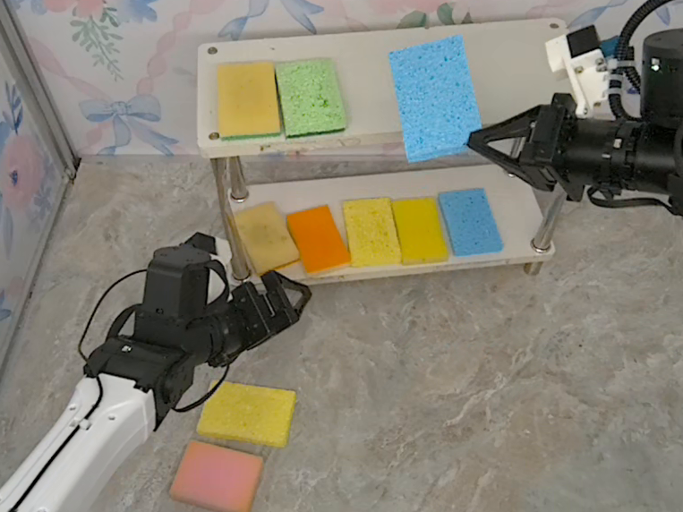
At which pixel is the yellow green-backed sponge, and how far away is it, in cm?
(249, 98), 79.2 cm
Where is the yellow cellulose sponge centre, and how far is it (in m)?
(371, 229), 1.025 m
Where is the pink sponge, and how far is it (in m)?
(226, 482), 0.854 m
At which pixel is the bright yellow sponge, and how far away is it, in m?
(418, 218), 1.045 m
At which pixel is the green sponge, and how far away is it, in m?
(310, 90), 0.795 m
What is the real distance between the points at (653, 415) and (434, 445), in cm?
30.8
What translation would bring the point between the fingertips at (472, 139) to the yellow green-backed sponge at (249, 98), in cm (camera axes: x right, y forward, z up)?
-23.6, 15.2, 6.9
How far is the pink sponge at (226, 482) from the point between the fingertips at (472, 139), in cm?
53.8
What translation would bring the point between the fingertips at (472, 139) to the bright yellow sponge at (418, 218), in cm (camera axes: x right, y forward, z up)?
-1.0, 40.5, -7.0
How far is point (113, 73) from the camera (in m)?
1.129
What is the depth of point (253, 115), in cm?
77.6
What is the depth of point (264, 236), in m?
1.015
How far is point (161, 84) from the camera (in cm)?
113.7
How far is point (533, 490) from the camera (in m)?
0.861
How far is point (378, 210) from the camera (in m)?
1.053
